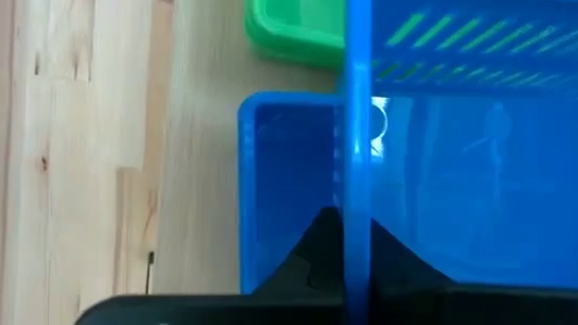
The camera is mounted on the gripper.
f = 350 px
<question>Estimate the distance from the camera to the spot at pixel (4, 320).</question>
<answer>The spot at pixel (4, 320) appears at a camera distance of 274 mm.</answer>
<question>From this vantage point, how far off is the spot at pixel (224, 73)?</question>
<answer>From where the picture was taken, the spot at pixel (224, 73) is about 189 mm away.</answer>
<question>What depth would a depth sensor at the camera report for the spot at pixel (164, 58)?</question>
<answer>The distance from the camera to the spot at pixel (164, 58) is 316 mm.</answer>
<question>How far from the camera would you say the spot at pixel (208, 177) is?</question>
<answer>Along the camera's viewing axis, the spot at pixel (208, 177) is 186 mm out.</answer>
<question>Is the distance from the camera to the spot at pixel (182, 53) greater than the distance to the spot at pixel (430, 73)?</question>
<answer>Yep</answer>
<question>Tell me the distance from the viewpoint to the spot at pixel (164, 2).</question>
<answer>Measured from the camera, the spot at pixel (164, 2) is 316 mm away.</answer>
